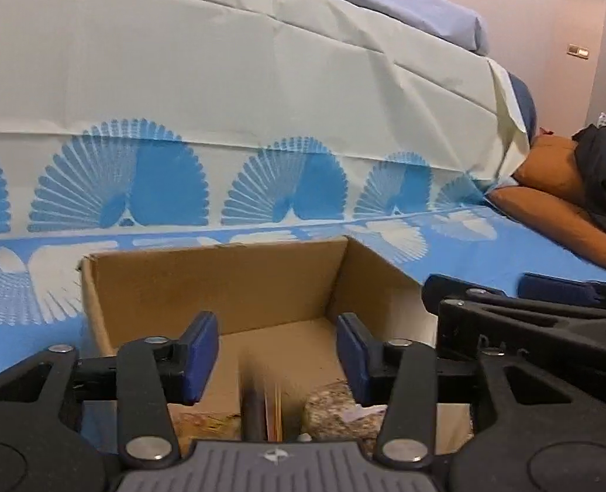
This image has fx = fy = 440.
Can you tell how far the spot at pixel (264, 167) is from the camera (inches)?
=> Close to 27.8 inches.
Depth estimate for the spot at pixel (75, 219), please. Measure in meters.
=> Its depth is about 0.525 meters.
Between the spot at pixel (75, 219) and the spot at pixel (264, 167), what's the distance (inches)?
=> It's about 12.5 inches.
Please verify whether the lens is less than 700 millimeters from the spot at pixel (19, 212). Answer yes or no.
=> Yes.
